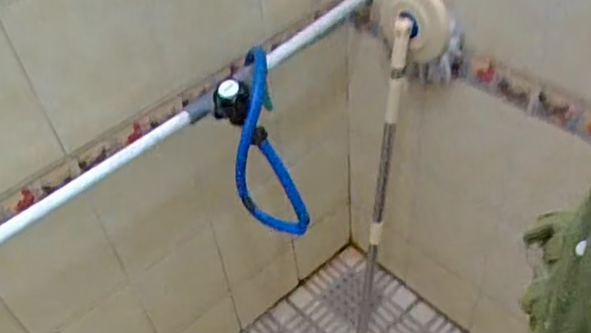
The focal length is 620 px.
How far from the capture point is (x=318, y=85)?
1.252m

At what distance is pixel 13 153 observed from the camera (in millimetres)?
885

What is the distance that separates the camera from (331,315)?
1.573m

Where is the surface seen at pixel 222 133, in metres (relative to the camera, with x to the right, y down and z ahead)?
(-0.127, -0.054, 1.077)

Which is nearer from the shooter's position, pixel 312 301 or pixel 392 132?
pixel 392 132

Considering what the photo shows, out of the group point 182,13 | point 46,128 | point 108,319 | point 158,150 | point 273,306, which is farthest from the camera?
point 273,306

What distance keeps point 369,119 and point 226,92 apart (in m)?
0.589

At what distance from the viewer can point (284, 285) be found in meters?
1.550

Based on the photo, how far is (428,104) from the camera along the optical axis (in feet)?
3.718

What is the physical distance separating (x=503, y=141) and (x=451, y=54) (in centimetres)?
19.2

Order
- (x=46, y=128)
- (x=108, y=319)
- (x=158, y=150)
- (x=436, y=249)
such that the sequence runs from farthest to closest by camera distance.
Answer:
(x=436, y=249)
(x=108, y=319)
(x=158, y=150)
(x=46, y=128)

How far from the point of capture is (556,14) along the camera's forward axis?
2.917 feet

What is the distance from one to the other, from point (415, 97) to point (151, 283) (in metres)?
0.631

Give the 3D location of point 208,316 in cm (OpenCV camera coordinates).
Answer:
(-20.5, 35.0, 140.9)

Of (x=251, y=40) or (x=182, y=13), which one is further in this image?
(x=251, y=40)

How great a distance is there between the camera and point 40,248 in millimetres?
993

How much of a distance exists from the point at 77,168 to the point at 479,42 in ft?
2.277

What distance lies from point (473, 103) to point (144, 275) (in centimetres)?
70.5

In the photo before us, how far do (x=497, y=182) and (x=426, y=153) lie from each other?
0.149 meters

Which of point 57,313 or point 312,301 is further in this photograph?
point 312,301

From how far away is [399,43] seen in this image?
108.8 centimetres

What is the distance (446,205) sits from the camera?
4.192 ft

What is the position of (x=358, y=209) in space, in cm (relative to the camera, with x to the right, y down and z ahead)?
(16.1, 11.6, 161.6)
